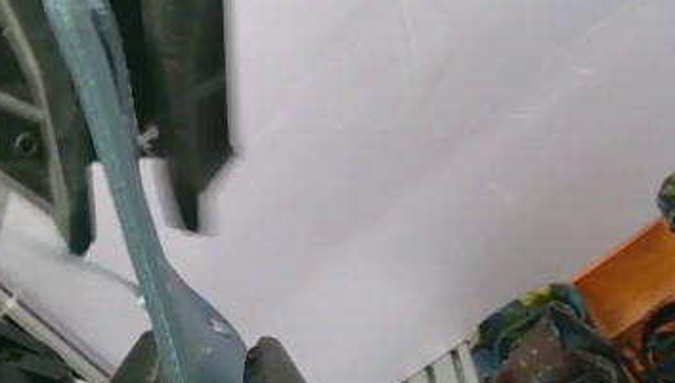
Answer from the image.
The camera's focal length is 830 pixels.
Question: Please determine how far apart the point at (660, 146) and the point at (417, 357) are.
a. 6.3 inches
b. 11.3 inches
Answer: b

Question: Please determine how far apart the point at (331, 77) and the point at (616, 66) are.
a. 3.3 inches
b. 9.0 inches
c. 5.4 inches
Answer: b

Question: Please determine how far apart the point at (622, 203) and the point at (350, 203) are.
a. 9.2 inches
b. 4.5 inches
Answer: a

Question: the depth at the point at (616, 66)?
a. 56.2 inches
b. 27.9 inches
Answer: b

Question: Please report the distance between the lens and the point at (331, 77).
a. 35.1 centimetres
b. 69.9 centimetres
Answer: b

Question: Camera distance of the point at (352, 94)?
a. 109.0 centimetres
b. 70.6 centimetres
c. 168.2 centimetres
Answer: b

